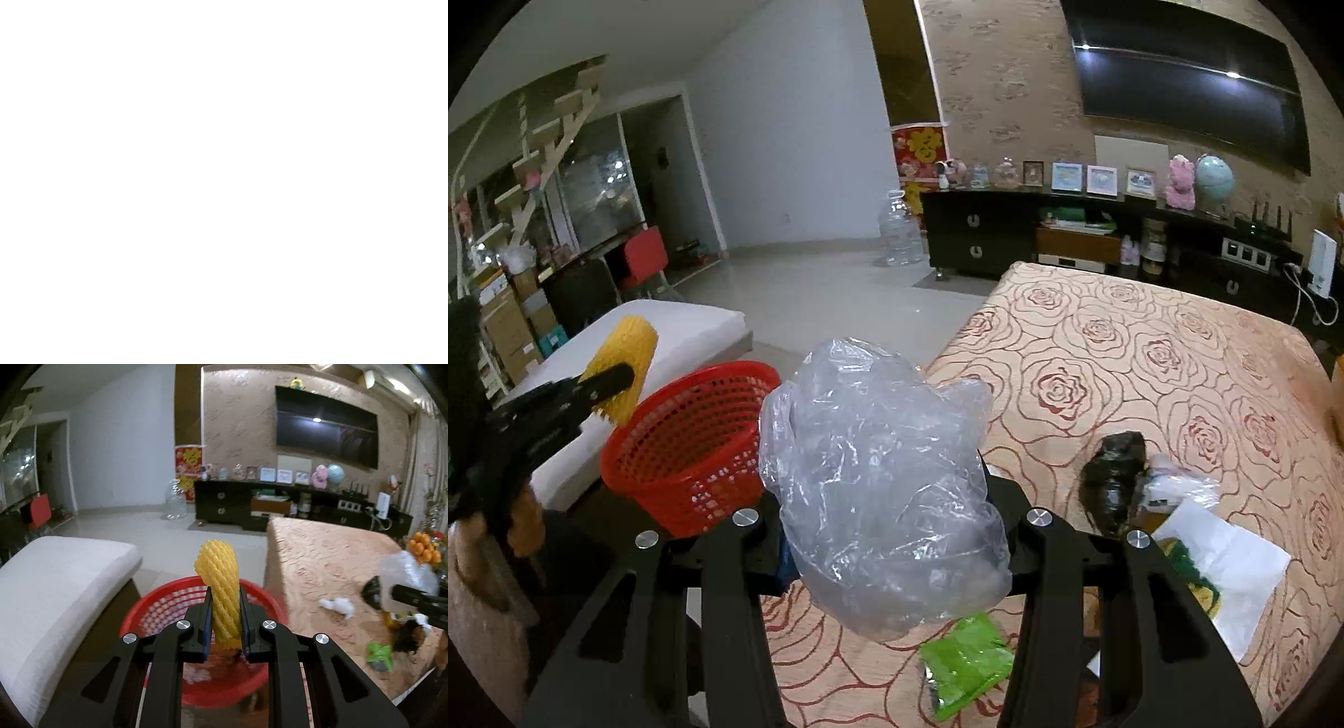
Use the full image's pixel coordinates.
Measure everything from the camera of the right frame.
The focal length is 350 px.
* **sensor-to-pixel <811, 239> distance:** 103.0 inches
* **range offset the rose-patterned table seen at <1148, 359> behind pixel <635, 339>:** 5.4 inches
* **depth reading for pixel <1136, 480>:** 7.5 inches
